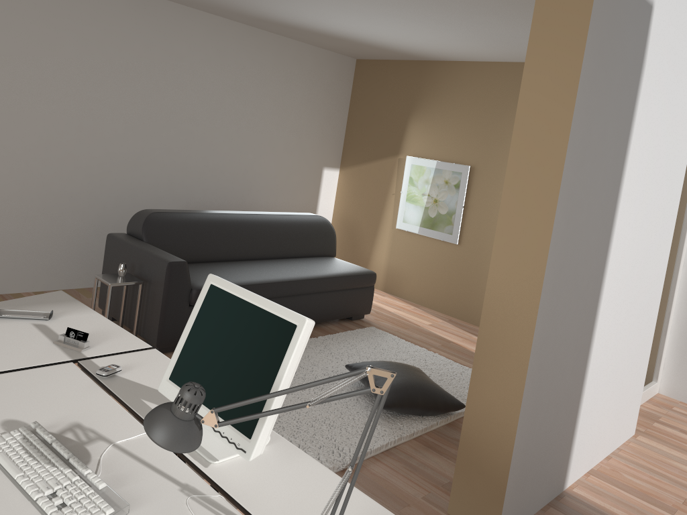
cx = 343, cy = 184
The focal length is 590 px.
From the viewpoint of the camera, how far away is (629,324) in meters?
3.41

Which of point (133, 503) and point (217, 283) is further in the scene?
point (217, 283)

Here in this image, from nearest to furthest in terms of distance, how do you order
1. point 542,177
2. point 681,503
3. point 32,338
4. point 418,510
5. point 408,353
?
point 32,338, point 542,177, point 418,510, point 681,503, point 408,353

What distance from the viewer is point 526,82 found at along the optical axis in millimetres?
2547

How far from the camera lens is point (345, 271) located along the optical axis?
5.25 meters

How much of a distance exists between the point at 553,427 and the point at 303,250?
3.12 m

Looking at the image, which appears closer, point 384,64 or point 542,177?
point 542,177

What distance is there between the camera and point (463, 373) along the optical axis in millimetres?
4400

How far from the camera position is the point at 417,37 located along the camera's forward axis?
17.2ft

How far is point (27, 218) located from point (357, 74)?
3.97 meters

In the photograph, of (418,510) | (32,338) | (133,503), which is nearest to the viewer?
(133,503)

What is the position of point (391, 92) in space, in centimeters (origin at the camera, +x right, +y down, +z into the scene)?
(55, -105, 677)

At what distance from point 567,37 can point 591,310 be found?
53.4 inches

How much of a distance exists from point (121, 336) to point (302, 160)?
14.8 ft

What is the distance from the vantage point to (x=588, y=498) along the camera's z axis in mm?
3006

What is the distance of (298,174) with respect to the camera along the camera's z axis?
22.3ft

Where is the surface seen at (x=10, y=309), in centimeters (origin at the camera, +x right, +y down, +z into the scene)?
(-140, 53, 249)

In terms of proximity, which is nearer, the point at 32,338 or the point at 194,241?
the point at 32,338

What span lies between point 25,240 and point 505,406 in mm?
3983

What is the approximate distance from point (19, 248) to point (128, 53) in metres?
1.85

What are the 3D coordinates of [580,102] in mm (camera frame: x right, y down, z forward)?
(977, -339, 2432)

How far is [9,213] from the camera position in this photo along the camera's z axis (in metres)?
4.65

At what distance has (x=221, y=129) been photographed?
594cm
